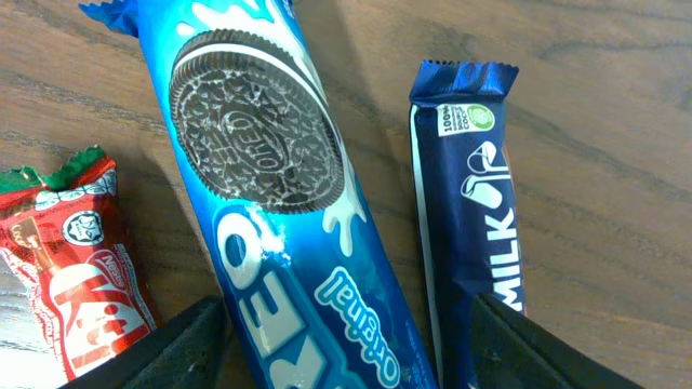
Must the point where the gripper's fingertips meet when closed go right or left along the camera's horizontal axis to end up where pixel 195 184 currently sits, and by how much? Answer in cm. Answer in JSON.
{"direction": "left", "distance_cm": 3.4}

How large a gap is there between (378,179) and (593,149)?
0.096m

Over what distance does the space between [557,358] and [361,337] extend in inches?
1.52

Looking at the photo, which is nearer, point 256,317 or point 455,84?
point 256,317

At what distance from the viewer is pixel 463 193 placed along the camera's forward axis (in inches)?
4.30

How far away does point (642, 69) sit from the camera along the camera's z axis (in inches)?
6.23

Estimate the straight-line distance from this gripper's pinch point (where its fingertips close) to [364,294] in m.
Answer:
0.018

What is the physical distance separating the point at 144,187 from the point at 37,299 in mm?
41

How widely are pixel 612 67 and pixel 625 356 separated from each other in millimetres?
123

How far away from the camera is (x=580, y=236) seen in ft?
0.465

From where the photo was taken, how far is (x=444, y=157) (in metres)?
0.112

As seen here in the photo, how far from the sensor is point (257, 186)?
79mm

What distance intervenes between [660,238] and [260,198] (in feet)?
0.561

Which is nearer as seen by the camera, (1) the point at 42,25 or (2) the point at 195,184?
(2) the point at 195,184

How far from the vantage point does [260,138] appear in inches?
3.14

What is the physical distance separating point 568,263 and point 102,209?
0.164 m

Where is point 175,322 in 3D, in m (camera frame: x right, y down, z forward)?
(-0.037, 0.029, 0.077)

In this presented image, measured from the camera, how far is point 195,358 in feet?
0.263

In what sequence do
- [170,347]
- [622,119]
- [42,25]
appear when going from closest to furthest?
[170,347]
[42,25]
[622,119]

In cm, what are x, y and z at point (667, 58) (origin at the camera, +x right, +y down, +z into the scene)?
(15.1, -6.2, 16.2)

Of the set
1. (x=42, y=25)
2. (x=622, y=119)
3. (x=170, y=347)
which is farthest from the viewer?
(x=622, y=119)

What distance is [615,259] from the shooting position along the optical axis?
144mm

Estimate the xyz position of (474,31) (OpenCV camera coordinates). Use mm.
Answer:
(54, -66, 144)

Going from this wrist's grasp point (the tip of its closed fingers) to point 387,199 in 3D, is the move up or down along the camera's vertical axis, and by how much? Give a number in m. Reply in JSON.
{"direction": "up", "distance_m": 0.033}

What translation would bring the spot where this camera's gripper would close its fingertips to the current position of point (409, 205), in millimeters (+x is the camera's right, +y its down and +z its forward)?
(25, -30, 35)

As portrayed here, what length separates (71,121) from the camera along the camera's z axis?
0.111 m
